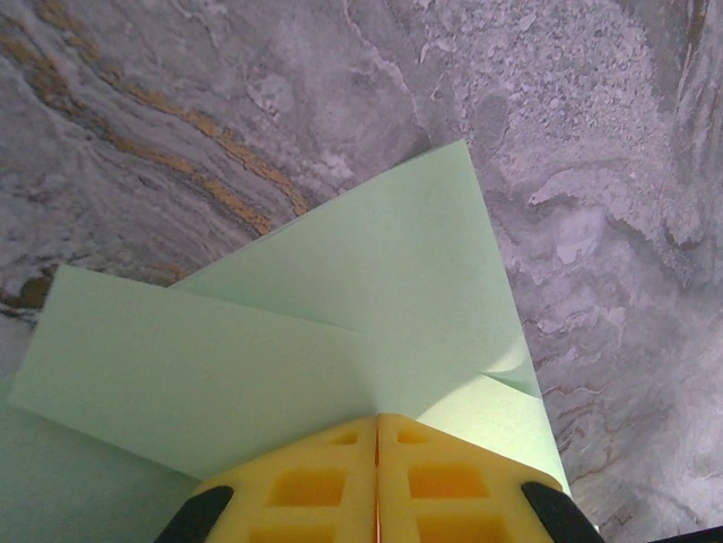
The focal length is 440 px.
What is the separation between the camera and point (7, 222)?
5.2cm

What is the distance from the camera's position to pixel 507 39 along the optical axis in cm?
9.4

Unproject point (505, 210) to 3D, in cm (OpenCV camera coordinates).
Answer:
(3.3, -1.4, 10.5)

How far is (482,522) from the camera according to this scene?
2.27 inches

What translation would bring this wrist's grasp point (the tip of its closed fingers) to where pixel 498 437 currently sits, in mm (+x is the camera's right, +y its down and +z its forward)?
(34, 10, 27)

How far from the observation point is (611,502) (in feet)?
0.60

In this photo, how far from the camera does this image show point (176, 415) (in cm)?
6.6

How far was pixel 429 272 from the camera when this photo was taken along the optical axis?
0.305ft

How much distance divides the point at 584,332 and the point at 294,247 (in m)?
0.11

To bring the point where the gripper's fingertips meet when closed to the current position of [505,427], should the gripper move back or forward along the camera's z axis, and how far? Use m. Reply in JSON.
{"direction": "forward", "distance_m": 0.028}

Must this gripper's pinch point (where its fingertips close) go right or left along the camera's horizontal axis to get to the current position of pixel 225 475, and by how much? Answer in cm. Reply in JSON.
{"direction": "left", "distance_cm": 2.3}

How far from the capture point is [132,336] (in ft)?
0.20

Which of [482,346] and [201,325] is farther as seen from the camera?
[482,346]

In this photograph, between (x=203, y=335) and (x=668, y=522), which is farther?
(x=668, y=522)

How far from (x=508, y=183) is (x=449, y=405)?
0.05 meters

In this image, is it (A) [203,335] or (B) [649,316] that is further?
(B) [649,316]

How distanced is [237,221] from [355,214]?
21mm

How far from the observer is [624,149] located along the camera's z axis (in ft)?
0.43

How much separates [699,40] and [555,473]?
5.92 inches

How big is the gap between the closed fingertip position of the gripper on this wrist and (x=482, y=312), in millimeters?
39

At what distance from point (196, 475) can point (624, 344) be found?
148mm

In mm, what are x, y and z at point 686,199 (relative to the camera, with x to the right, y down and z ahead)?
(119, -27, 164)

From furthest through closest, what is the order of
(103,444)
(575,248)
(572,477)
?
1. (572,477)
2. (575,248)
3. (103,444)

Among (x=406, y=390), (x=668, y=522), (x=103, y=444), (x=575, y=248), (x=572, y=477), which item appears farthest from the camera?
(x=668, y=522)

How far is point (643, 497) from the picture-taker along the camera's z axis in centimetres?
20.5

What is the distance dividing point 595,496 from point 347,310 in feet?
0.50

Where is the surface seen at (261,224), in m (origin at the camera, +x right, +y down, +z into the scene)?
(-0.017, -0.008, 0.071)
